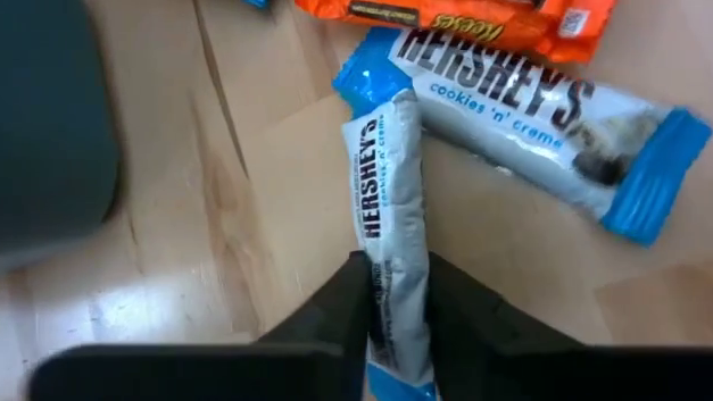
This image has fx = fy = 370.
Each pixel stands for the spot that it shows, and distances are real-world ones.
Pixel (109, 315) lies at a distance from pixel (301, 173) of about 92 millimeters.
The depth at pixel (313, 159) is 110 millimeters.
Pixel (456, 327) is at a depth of 70 millimeters.
